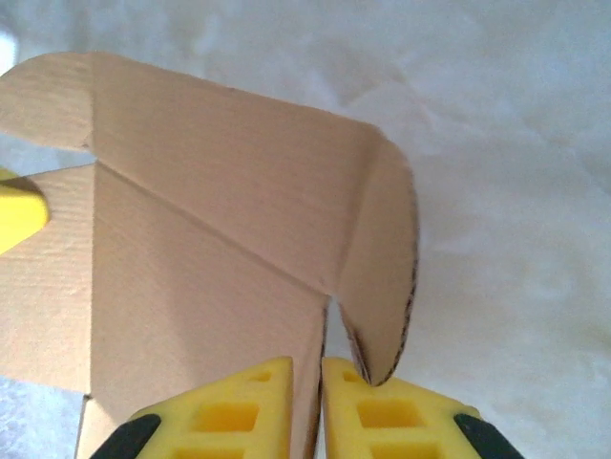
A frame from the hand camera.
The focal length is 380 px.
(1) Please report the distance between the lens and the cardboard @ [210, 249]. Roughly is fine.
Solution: roughly 15 cm
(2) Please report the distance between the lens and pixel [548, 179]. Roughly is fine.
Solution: roughly 13 cm
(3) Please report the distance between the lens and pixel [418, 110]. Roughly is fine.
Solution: roughly 16 cm
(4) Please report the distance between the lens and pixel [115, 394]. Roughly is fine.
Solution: roughly 21 cm
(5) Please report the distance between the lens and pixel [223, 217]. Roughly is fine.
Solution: roughly 14 cm
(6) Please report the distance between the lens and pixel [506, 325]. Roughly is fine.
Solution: roughly 15 cm
